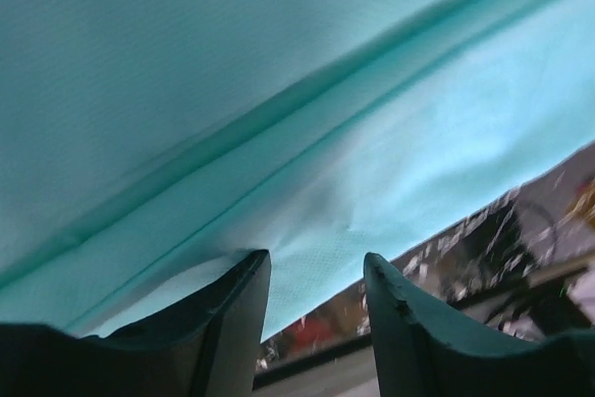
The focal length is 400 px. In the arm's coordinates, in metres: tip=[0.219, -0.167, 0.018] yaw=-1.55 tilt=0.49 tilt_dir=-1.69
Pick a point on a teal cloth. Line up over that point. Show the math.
Teal cloth: pixel (196, 112)
Spot straight below the gripper: (305, 243)
Offset right in the picture: about -0.025 m
Offset up in the picture: about 0.067 m
Picture right, in the arm's axes = (cos(yaw), sin(yaw)) = (cos(-1.55), sin(-1.55)) = (0.021, -1.000)
Picture up, in the arm's axes = (-sin(yaw), cos(yaw)) = (1.000, 0.021)
Move = offset right * picture right + offset up * picture up = -0.025 * (0.021, -1.000) + 0.067 * (1.000, 0.021) = (0.066, 0.026) m
New position = tip + move = (0.219, -0.167) + (0.066, 0.026) = (0.285, -0.141) m
Length of the move = sqrt(0.066^2 + 0.026^2) = 0.071 m
Already lined up (within 0.02 m)? 0.071 >= 0.02, so no
